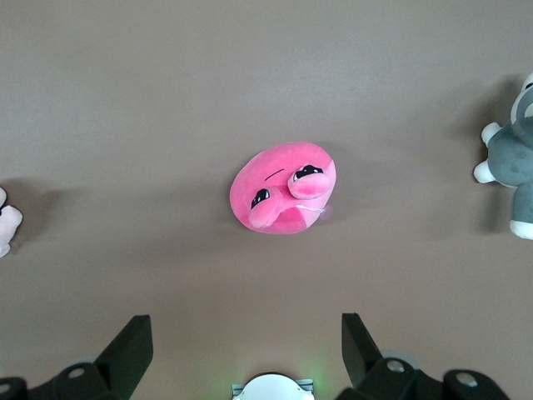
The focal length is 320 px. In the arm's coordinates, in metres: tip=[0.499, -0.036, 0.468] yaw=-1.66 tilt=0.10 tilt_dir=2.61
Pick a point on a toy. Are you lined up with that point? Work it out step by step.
Toy: pixel (280, 192)
Going straight down, the gripper lands at: (267, 202)
Offset right in the image ≈ 0.017 m
Offset up in the image ≈ 0.010 m
Image right, in the arm's axes = (cos(yaw), sin(yaw)) = (cos(-1.66), sin(-1.66)) = (-0.089, -0.996)
Image up, in the arm's axes = (-sin(yaw), cos(yaw)) = (0.996, -0.089)
Move = offset right × image right + offset up × image up = 0.017 × (-0.089, -0.996) + 0.010 × (0.996, -0.089) = (0.008, -0.018) m
New position = tip + move = (0.499, -0.036) + (0.008, -0.018) = (0.507, -0.054) m
Distance to move = √(0.008² + (-0.018)²) = 0.01970 m
Lined up (within 0.02 m)? 0.01970 < 0.02, so yes
